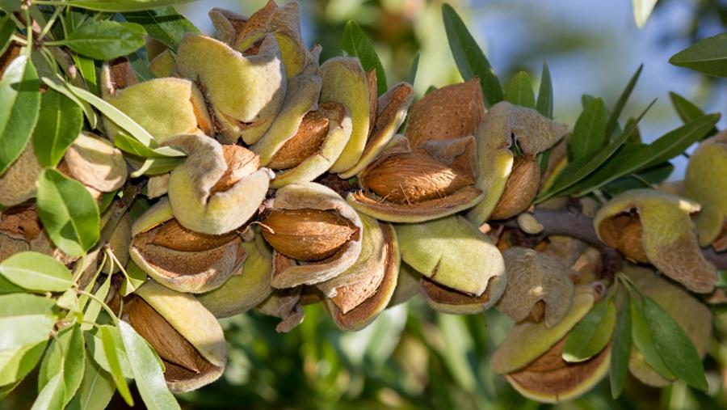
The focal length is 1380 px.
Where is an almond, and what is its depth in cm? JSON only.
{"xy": [412, 178], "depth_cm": 41.4}
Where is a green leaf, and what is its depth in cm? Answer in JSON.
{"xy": [648, 154], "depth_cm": 46.4}
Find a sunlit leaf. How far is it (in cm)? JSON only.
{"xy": [674, 345], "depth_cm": 45.1}
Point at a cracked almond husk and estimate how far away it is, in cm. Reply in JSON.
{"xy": [419, 182], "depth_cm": 41.4}
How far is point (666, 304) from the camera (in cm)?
46.9
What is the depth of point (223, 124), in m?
0.40
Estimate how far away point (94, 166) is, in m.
0.38
